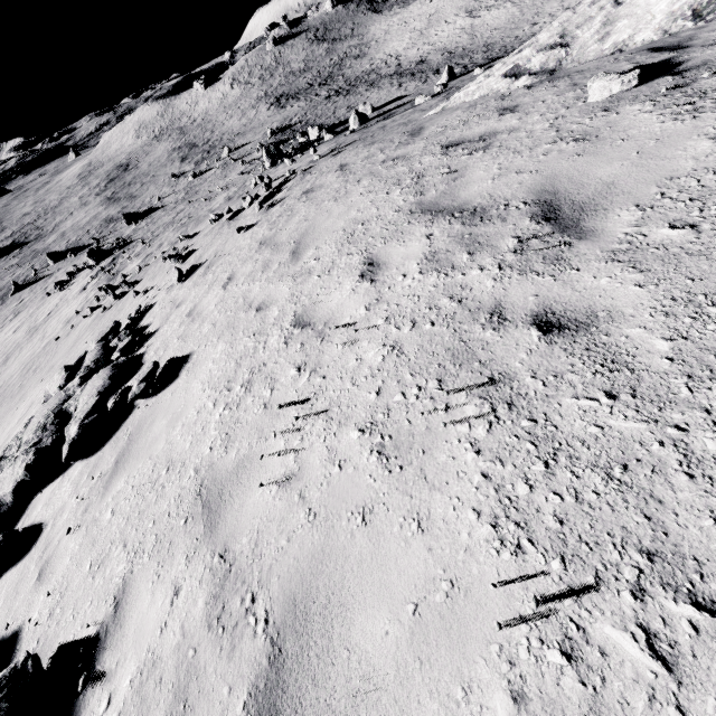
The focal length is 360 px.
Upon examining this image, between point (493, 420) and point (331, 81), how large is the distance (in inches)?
3098

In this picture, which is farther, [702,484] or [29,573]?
[29,573]

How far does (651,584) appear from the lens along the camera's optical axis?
4.64 feet

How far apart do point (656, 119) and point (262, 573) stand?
17.5 ft

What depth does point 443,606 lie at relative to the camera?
1702mm

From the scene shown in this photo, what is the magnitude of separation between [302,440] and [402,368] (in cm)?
103

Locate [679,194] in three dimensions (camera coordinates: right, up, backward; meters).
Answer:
(2.42, 1.23, -2.69)

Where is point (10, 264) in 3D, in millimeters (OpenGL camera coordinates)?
(-51518, 13854, -53094)

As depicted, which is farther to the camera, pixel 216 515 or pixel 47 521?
pixel 47 521

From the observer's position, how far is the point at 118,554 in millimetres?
3510

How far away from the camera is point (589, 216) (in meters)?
3.02

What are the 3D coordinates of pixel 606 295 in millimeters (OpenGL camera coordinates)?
(1673, 417, -2406)

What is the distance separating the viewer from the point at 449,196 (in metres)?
4.56

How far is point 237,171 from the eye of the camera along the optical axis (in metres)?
38.7

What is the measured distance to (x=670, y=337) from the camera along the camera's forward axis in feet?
6.62

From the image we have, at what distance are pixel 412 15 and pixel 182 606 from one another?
312 ft

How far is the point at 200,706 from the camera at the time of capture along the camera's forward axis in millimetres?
2061

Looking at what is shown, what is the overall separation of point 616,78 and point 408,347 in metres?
4.39

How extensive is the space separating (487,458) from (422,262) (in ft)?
7.80

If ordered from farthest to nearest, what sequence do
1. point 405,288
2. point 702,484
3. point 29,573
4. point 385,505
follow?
point 29,573
point 405,288
point 385,505
point 702,484

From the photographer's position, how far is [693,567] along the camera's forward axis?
139 centimetres

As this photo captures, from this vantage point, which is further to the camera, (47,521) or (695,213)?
(47,521)

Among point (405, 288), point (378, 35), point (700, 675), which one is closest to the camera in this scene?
point (700, 675)
